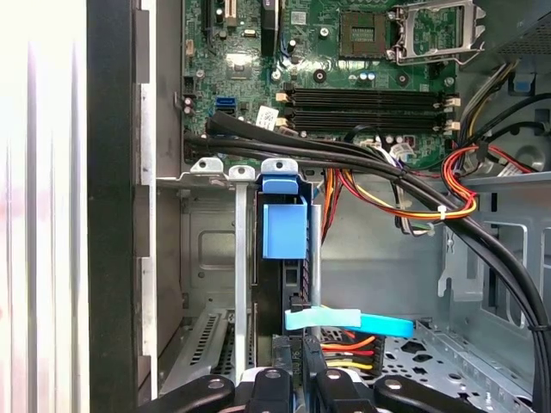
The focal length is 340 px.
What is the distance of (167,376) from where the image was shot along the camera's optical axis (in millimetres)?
196

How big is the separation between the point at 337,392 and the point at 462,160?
0.264 metres

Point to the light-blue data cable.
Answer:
[349,323]

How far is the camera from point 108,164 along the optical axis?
0.142 metres

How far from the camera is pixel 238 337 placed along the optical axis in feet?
0.550

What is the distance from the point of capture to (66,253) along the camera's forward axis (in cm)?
31.2

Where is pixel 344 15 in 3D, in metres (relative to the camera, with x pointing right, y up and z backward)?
(0.061, 0.173, -0.300)

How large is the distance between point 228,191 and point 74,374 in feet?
0.748

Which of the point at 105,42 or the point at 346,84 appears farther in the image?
the point at 346,84

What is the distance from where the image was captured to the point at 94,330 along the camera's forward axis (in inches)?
5.67

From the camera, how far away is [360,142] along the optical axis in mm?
282

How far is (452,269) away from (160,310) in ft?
0.738

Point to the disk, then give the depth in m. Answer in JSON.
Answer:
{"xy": [284, 259], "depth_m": 0.168}

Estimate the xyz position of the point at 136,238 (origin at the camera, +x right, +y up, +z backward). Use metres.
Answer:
(-0.060, -0.012, -0.147)

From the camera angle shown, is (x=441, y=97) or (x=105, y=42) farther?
(x=441, y=97)

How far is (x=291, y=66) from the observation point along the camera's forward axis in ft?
0.985

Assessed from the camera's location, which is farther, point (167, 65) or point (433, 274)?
point (433, 274)

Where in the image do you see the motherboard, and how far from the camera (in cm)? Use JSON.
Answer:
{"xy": [344, 60], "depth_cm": 30.2}

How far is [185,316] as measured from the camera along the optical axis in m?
0.308
